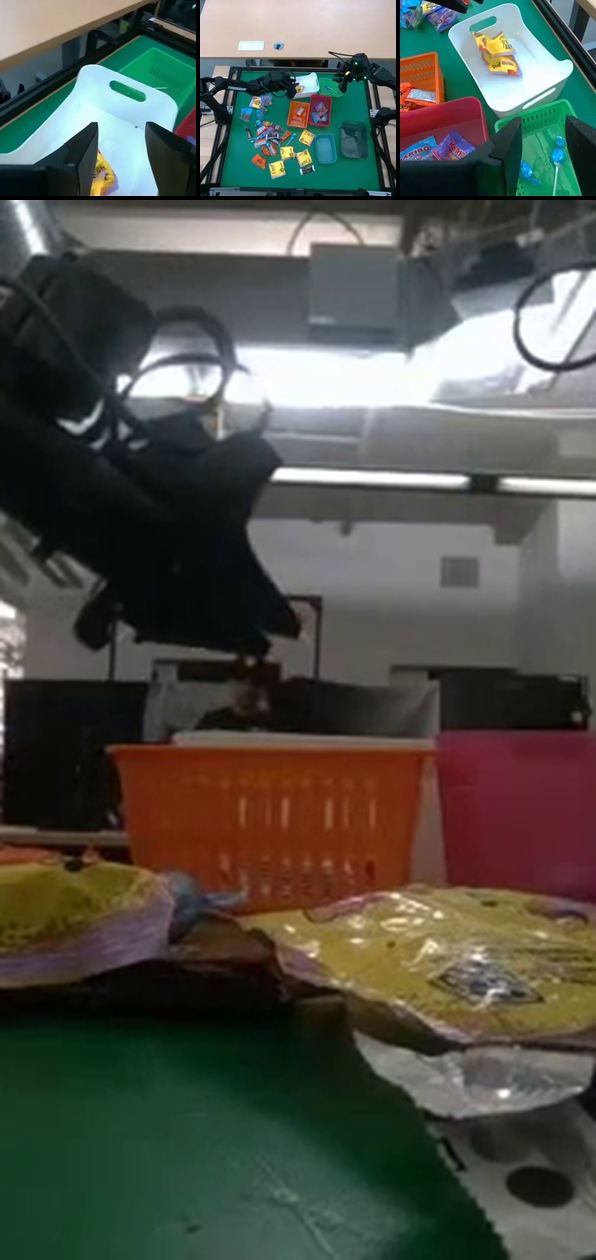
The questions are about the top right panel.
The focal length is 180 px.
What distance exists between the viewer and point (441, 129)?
321mm

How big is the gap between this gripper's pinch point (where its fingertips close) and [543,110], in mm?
154

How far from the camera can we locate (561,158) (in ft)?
0.815

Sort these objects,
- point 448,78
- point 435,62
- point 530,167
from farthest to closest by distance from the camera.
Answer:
point 448,78, point 435,62, point 530,167

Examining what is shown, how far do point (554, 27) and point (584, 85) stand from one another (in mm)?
162

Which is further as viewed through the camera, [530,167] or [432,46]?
[432,46]

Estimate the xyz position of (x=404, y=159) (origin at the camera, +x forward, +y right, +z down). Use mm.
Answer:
(290, -139, 93)

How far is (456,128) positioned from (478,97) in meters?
0.069

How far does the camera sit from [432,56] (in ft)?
1.105

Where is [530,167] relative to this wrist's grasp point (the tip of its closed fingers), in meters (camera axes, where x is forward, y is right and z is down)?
(0.144, 0.019, 0.082)

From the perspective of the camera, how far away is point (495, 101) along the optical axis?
1.080 feet

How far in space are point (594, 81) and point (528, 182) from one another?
0.694ft

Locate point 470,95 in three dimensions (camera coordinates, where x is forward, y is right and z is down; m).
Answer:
(0.348, -0.050, -0.005)

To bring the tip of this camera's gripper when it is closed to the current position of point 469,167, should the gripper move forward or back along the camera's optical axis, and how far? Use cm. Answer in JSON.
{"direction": "back", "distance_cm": 7.0}

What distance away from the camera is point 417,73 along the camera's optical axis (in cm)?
36.1

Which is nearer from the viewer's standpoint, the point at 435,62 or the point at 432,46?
the point at 435,62

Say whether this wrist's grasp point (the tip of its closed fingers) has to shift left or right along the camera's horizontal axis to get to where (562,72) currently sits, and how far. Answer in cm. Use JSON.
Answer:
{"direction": "right", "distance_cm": 7.3}

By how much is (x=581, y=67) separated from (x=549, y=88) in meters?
0.142

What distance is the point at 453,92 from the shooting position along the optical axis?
0.357 metres

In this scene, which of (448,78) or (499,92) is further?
(448,78)

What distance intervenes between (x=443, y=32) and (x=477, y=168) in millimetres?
456

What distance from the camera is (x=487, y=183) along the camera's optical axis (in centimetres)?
4.6

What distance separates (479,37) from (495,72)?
2.91 inches

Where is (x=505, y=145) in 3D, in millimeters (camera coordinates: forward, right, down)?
(70, 3, 19)

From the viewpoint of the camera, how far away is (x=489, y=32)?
0.353 metres

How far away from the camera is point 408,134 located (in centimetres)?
32.0

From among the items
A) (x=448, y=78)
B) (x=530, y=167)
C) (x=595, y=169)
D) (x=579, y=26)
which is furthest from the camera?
(x=579, y=26)
